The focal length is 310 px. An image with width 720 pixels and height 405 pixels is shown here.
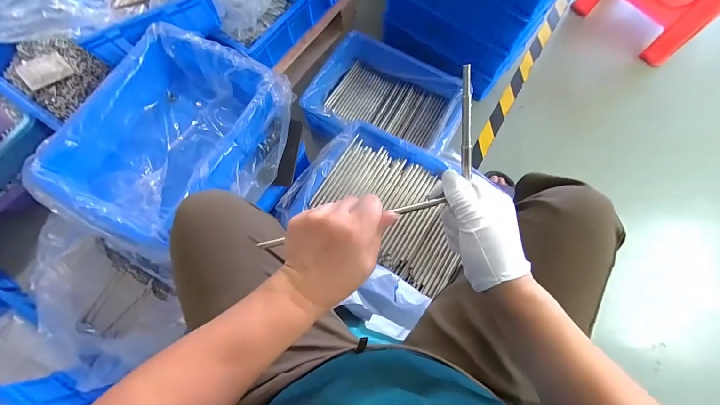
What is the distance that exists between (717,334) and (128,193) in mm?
1843

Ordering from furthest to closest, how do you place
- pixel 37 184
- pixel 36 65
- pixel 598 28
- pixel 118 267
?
1. pixel 598 28
2. pixel 36 65
3. pixel 118 267
4. pixel 37 184

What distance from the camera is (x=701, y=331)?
1121mm

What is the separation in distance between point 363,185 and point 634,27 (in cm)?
116.3

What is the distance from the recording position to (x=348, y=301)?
586 millimetres

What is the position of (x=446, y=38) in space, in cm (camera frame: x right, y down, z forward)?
(26.3, -49.9, 95.6)

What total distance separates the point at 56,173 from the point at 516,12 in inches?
42.09

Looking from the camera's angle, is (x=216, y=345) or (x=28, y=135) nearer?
(x=216, y=345)

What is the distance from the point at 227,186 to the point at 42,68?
681 mm

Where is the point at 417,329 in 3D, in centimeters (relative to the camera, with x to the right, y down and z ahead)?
(9.2, 20.4, 50.5)

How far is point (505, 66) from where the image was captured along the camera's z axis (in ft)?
3.064

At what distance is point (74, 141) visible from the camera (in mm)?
620

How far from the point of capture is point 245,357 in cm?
26.9

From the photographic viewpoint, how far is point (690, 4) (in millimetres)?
959

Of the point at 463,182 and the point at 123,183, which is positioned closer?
the point at 463,182

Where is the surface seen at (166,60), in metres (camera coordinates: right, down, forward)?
(-0.447, -0.329, 0.726)

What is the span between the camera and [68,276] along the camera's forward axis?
28.23 inches

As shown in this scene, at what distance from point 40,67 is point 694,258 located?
226.6cm

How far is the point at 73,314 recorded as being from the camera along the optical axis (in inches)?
27.19

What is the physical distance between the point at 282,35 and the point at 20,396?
3.050ft

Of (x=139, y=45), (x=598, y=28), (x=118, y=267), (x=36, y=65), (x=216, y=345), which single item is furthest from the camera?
(x=598, y=28)

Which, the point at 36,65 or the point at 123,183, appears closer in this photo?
the point at 123,183

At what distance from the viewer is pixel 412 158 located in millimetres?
748
